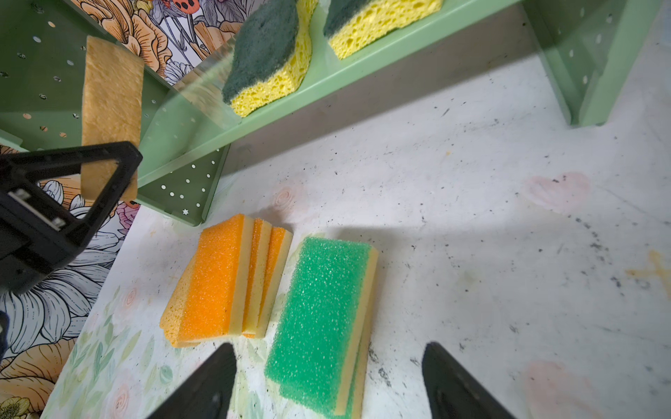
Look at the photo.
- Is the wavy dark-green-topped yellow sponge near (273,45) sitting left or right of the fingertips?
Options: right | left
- left
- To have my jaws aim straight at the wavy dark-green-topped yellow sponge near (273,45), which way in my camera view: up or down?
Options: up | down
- up
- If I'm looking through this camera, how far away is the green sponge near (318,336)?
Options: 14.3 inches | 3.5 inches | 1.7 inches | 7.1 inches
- 7.1 inches
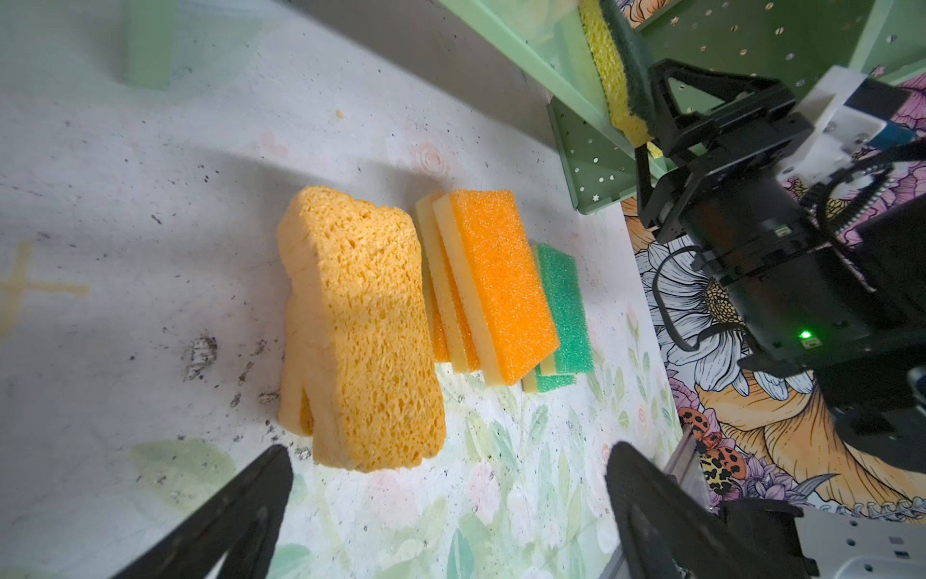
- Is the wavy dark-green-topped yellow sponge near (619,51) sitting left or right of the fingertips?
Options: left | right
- right
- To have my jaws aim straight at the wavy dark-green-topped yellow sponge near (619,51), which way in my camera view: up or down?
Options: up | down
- up
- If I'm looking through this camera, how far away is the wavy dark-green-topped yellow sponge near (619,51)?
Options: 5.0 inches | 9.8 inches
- 9.8 inches
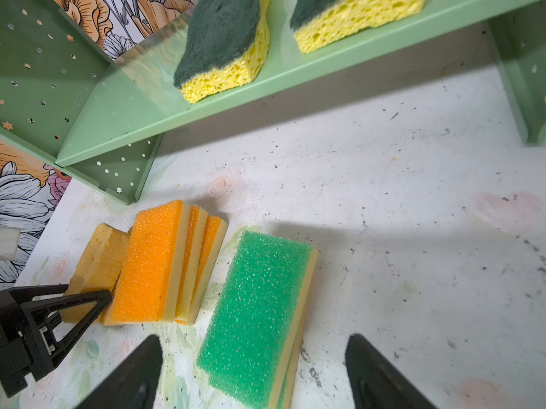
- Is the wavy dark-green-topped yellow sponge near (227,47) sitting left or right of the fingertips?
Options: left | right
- left
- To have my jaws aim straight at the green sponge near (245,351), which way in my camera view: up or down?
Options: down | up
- down
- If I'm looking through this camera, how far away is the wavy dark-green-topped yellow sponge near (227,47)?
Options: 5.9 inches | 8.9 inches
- 5.9 inches
